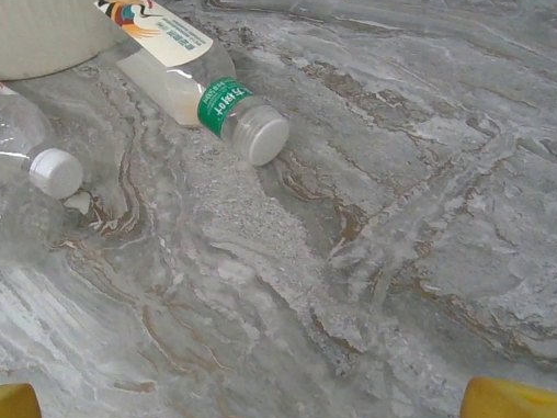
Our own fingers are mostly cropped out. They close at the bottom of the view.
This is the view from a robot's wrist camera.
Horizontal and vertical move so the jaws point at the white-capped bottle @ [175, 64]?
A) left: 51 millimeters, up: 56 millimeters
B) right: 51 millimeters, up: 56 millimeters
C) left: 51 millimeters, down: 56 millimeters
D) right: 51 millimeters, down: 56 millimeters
A)
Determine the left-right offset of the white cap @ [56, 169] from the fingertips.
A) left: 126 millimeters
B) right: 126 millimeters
A)
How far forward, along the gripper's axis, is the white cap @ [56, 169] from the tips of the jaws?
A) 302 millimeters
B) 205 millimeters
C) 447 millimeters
B)
